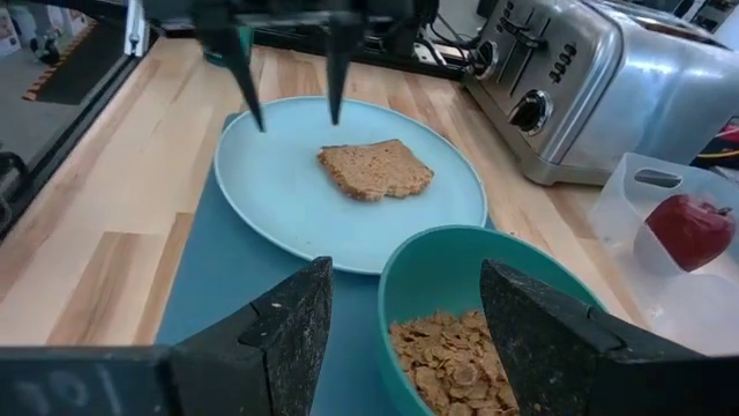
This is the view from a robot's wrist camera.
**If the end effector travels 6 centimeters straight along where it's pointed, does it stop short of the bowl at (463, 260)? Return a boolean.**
true

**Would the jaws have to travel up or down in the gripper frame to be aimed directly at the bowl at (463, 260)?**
down

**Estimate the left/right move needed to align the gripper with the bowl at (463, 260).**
5.2 centimeters to the right

